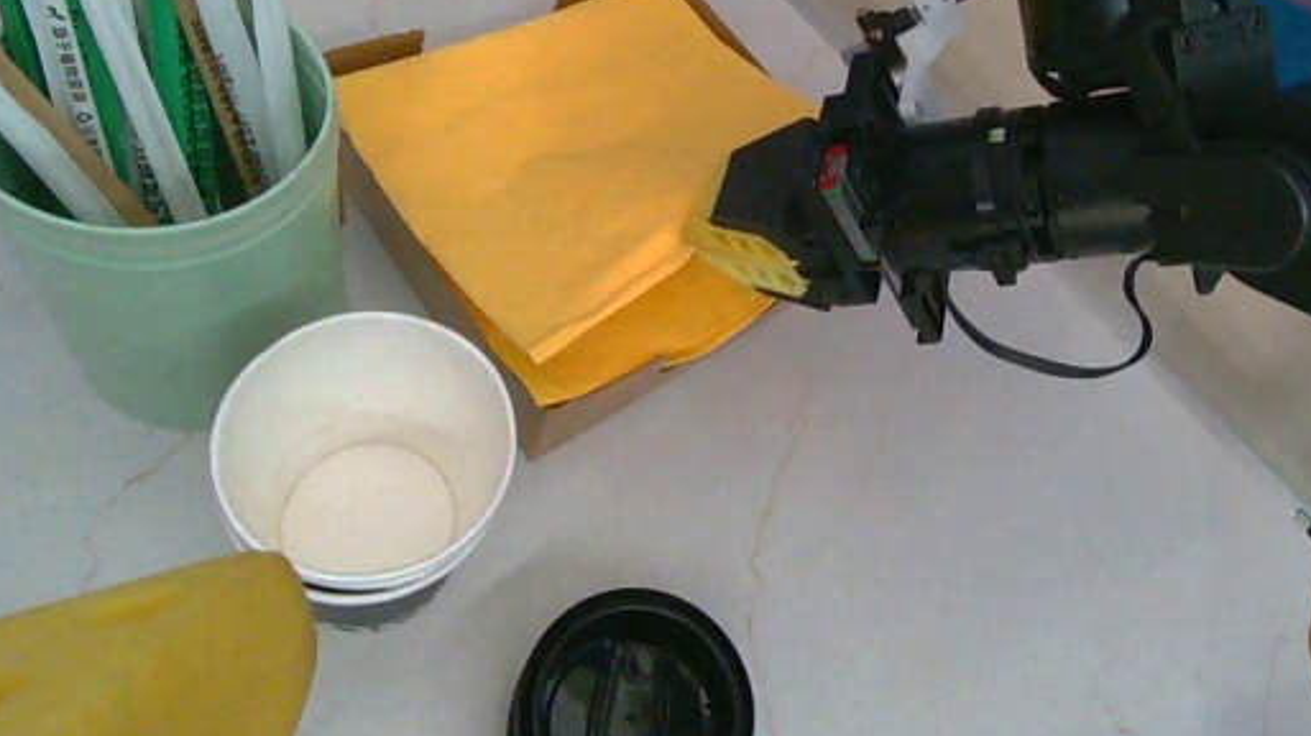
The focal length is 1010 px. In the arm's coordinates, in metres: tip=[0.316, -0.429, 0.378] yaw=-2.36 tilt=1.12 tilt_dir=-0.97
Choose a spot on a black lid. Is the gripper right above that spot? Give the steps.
Black lid: at (629, 716)
Going straight down, the gripper lands: below the image
Error right in the image ~ 0.044 m
Error up in the image ~ 0.051 m
Image right, in the arm's axes = (cos(yaw), sin(yaw)) = (cos(-2.36), sin(-2.36)) = (-0.710, -0.704)
Image up, in the arm's axes = (-sin(yaw), cos(yaw)) = (0.704, -0.710)
Move = error right * image right + error up * image up = 0.044 * (-0.710, -0.704) + 0.051 * (0.704, -0.710) = (0.005, -0.067) m
Goal = tip + move = (0.316, -0.429) + (0.005, -0.067) = (0.321, -0.496) m
Length of the move = sqrt(0.005**2 + (-0.067)**2) = 0.067 m
Lined up (within 0.02 m)? 0.067 >= 0.02, so no
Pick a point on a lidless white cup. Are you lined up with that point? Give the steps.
Lidless white cup: at (364, 435)
Going straight down, the gripper lands: below the image
Error right in the image ~ -0.072 m
Error up in the image ~ 0.138 m
Image right, in the arm's axes = (cos(yaw), sin(yaw)) = (cos(-2.36), sin(-2.36)) = (-0.710, -0.704)
Image up, in the arm's axes = (-sin(yaw), cos(yaw)) = (0.704, -0.710)
Move = error right * image right + error up * image up = -0.072 * (-0.710, -0.704) + 0.138 * (0.704, -0.710) = (0.148, -0.047) m
Goal = tip + move = (0.316, -0.429) + (0.148, -0.047) = (0.464, -0.476) m
Length of the move = sqrt(0.148**2 + (-0.047)**2) = 0.155 m
Lined up (within 0.02 m)? 0.155 >= 0.02, so no
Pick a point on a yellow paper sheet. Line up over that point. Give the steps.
Yellow paper sheet: at (545, 152)
Going straight down, the gripper lands: below the image
Error right in the image ~ -0.025 m
Error up in the image ~ 0.300 m
Image right, in the arm's axes = (cos(yaw), sin(yaw)) = (cos(-2.36), sin(-2.36)) = (-0.710, -0.704)
Image up, in the arm's axes = (-sin(yaw), cos(yaw)) = (0.704, -0.710)
Move = error right * image right + error up * image up = -0.025 * (-0.710, -0.704) + 0.300 * (0.704, -0.710) = (0.229, -0.195) m
Goal = tip + move = (0.316, -0.429) + (0.229, -0.195) = (0.545, -0.624) m
Length of the move = sqrt(0.229**2 + (-0.195)**2) = 0.301 m
Lined up already (within 0.02 m)? 0.301 >= 0.02, so no
